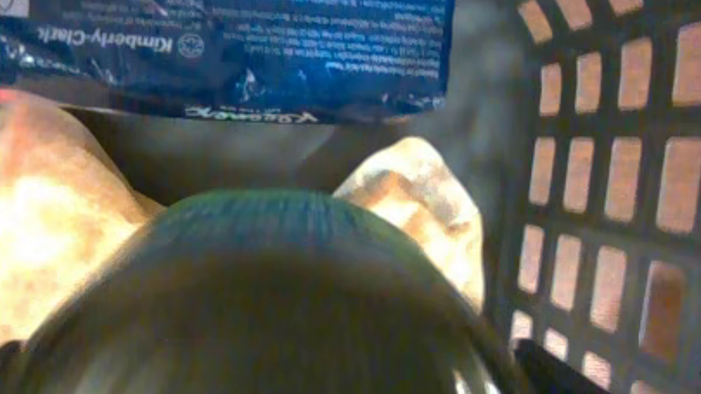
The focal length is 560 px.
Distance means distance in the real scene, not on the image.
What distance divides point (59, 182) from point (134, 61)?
0.210 feet

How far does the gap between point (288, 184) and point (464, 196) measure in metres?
0.073

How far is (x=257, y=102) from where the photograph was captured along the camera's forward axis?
0.568 ft

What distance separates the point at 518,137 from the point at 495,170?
0.017m

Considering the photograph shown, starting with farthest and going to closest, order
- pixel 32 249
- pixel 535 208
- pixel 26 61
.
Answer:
pixel 535 208 → pixel 32 249 → pixel 26 61

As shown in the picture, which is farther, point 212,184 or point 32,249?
point 212,184

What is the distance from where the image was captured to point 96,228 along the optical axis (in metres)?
0.200

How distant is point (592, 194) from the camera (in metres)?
0.198

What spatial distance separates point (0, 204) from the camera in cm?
19.7

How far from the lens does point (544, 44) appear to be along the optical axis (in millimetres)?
219

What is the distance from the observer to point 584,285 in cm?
19.9

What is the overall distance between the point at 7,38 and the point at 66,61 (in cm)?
1.9

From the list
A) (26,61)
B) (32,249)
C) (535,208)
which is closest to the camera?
(26,61)

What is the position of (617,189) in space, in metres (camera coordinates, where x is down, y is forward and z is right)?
(-0.003, 0.187, 0.082)

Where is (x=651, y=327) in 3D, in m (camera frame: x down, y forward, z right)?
(0.036, 0.172, 0.084)

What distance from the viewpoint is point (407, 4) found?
0.565 feet

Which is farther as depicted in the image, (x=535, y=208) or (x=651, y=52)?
(x=535, y=208)

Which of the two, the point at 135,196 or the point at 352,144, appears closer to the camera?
the point at 135,196

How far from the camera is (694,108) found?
0.524 feet

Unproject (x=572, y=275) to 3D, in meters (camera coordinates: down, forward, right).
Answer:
(0.027, 0.205, 0.075)

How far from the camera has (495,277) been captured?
0.244 meters

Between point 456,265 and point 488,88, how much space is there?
0.244 feet

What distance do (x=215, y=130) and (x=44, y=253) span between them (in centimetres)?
8.4
